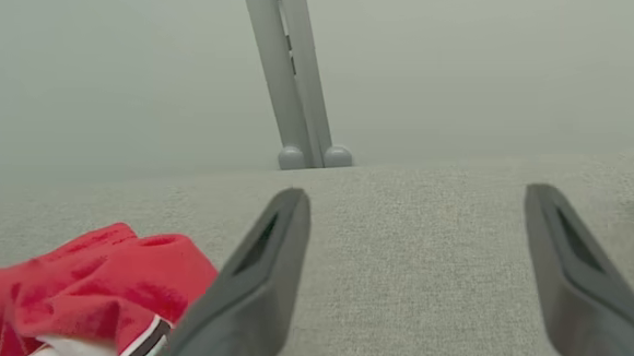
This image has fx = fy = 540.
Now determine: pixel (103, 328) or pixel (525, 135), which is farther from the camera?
pixel (525, 135)
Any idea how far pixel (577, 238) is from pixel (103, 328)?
17.5 centimeters
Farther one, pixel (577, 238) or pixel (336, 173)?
pixel (336, 173)
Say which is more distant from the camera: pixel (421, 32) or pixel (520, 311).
pixel (421, 32)
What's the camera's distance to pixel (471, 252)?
32.2 centimeters
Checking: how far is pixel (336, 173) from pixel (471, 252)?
16.2 centimeters
